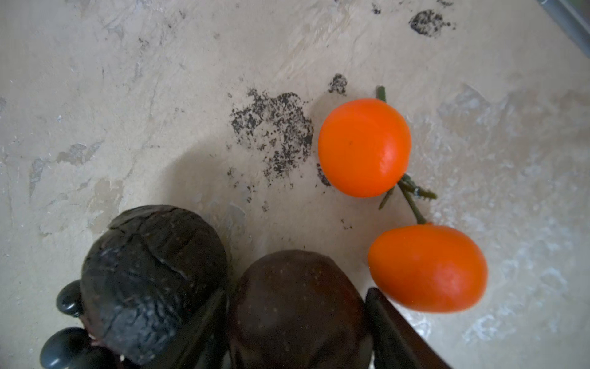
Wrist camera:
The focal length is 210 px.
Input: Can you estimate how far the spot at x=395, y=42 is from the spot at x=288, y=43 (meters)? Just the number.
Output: 0.065
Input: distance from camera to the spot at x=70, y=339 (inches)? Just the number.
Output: 4.4
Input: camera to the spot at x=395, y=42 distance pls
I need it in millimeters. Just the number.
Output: 122
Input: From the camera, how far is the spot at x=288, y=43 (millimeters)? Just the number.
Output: 133
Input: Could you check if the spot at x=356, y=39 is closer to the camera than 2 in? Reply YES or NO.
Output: NO
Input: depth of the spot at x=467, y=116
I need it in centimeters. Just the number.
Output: 11.3
